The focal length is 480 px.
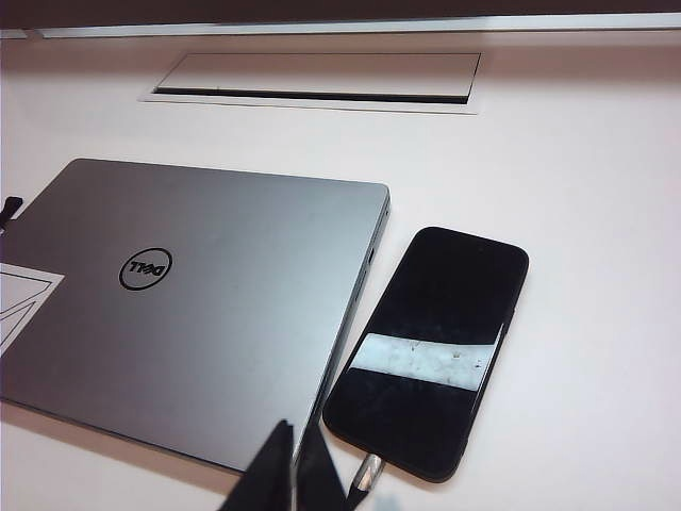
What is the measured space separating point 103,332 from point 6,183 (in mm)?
290

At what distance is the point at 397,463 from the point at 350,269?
0.417 feet

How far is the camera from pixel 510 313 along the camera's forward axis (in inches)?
11.82

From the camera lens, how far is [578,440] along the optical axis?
0.256 meters

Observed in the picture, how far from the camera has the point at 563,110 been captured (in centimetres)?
43.6

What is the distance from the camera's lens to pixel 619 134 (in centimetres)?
40.3

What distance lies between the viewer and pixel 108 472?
0.288 meters

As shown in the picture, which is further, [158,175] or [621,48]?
[621,48]

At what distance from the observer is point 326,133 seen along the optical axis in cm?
47.3

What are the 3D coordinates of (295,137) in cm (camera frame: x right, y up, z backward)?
(-5.1, 11.5, -47.8)

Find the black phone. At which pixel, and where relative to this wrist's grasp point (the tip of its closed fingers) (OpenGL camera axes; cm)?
[431,345], offset (6.1, -1.9, -20.0)

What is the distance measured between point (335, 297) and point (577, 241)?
0.174 m

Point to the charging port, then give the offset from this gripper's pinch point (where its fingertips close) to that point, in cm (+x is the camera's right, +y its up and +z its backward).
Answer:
[377, 456], offset (2.6, -7.4, -17.0)

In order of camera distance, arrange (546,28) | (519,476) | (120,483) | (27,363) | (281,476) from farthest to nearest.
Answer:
(546,28), (27,363), (120,483), (519,476), (281,476)

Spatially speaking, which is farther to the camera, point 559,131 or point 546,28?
point 546,28

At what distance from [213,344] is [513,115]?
327mm

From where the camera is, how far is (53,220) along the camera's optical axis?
0.422 m

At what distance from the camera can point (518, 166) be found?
1.305 ft

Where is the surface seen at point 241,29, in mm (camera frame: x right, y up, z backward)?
(-141, 299, -647)
